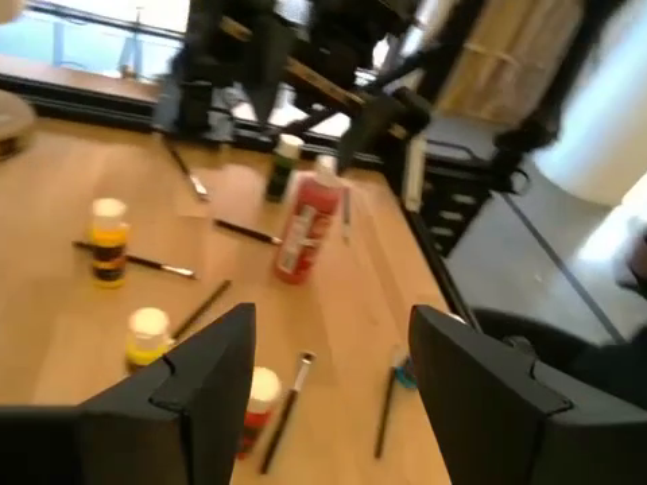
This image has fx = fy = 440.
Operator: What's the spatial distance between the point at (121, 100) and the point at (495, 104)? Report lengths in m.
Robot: Straight line: 3.533 m.
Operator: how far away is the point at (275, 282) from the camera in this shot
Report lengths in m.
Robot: I'd estimate 0.534 m.
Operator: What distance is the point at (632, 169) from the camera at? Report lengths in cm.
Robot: That's 320.5 cm.
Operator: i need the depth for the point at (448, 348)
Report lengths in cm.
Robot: Around 8.6 cm.
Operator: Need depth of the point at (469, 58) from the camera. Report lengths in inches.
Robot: Around 131.6 in.
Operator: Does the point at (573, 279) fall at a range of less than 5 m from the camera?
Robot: Yes
